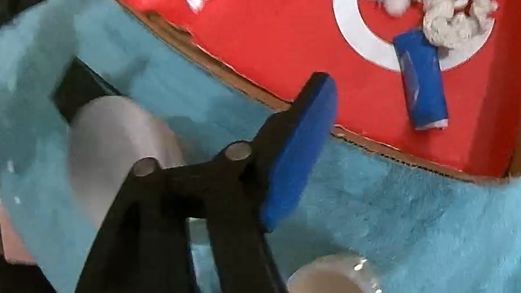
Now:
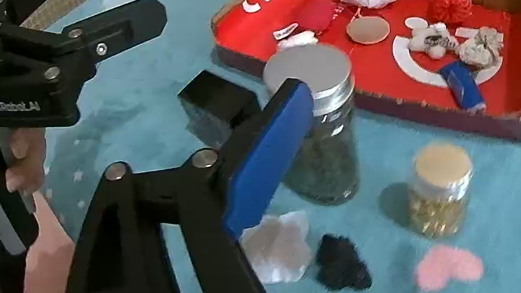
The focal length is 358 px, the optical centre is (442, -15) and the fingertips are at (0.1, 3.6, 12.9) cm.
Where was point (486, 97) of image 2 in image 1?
[453, 101]
